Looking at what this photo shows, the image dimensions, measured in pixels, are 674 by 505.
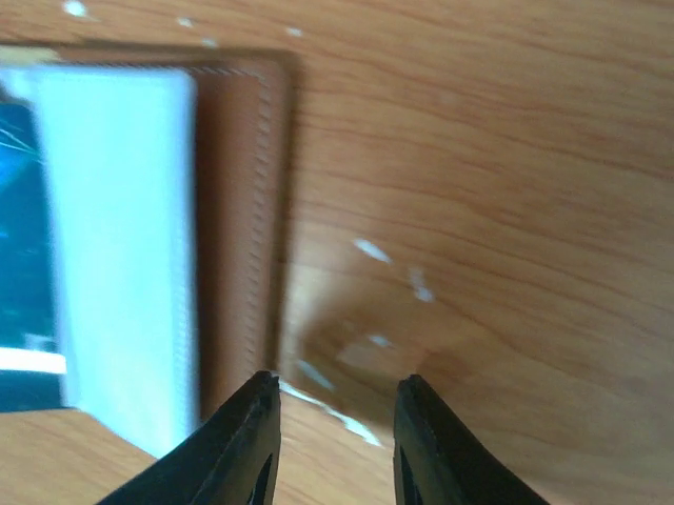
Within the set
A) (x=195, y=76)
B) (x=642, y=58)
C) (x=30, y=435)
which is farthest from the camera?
(x=30, y=435)

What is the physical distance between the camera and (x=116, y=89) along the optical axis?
0.087m

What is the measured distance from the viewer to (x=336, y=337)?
9.8 centimetres

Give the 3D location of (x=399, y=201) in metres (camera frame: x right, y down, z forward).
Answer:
(0.013, -0.010, 0.086)

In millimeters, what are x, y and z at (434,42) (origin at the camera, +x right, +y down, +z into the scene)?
(18, -39, 77)

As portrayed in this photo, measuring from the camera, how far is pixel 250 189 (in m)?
0.095

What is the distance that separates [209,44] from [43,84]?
40mm

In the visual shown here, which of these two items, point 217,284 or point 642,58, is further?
point 217,284

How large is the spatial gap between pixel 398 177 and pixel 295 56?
0.033 meters

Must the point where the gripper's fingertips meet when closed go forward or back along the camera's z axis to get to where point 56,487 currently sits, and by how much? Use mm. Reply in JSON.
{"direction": "forward", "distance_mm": 48}

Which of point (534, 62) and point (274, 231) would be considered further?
point (274, 231)

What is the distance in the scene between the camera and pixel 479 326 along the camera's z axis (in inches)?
3.46

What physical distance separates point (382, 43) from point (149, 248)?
68mm

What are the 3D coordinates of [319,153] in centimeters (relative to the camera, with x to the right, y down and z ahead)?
(-0.4, -2.1, 8.9)

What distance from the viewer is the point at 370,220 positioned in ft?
0.292

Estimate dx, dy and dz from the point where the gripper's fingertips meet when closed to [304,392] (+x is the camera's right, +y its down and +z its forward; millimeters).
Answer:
(-10, 4, 9)

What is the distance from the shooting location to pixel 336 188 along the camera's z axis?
0.294 ft

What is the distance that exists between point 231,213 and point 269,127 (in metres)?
0.022

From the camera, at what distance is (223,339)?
0.107 meters

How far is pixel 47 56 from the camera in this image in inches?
4.02

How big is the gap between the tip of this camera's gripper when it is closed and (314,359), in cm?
1.1

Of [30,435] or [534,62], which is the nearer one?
[534,62]

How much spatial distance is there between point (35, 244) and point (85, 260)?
0.015 m

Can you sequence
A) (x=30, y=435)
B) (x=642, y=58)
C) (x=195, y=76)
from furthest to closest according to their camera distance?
(x=30, y=435), (x=195, y=76), (x=642, y=58)

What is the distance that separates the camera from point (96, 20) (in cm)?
9.6

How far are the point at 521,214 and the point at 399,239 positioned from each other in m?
0.025

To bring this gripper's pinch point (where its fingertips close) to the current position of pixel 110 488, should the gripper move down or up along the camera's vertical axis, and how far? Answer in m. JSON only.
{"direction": "down", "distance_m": 0.047}
